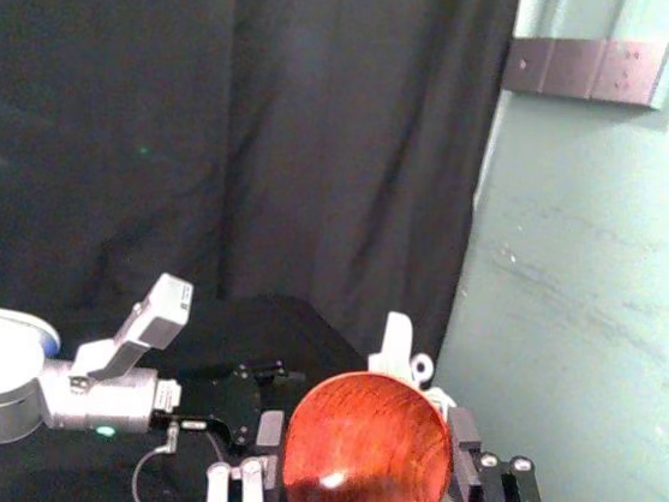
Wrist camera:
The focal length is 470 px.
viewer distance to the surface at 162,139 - 724 mm
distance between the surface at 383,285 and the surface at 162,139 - 522 mm
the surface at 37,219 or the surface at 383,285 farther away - The surface at 383,285
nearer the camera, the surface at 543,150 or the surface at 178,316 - The surface at 178,316
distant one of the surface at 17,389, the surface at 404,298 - The surface at 404,298
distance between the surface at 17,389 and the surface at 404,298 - 765 mm
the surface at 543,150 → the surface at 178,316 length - 718 mm
